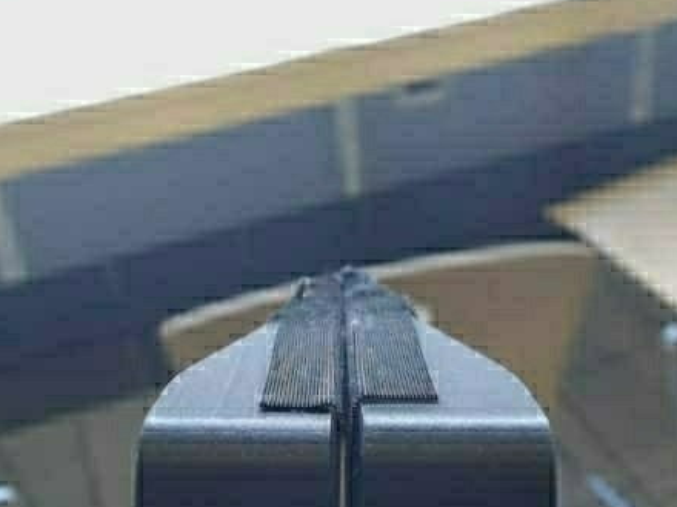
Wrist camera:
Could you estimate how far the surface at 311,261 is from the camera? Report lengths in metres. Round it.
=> 2.01 m.
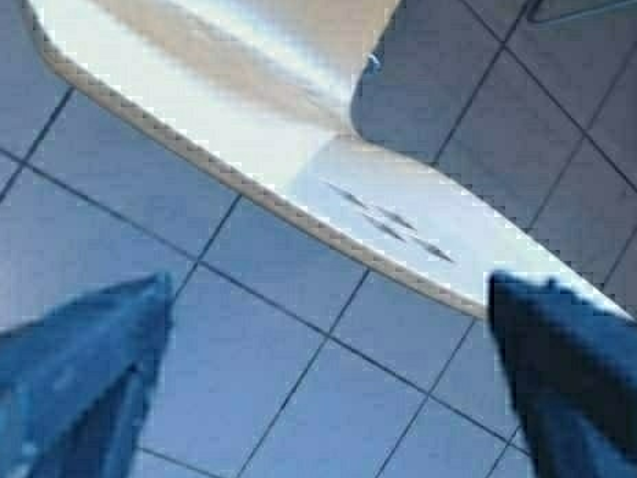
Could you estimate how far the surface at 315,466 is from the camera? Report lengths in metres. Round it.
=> 1.36 m.
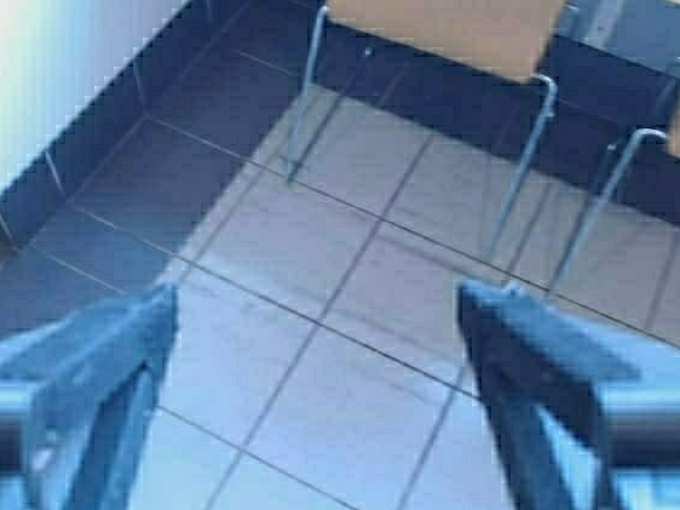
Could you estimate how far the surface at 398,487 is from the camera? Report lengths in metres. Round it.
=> 1.30 m.
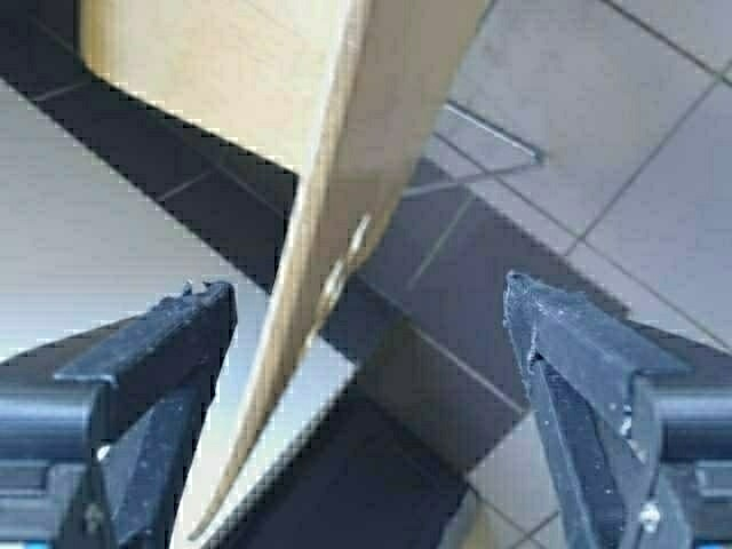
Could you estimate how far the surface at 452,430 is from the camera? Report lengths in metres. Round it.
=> 1.28 m.
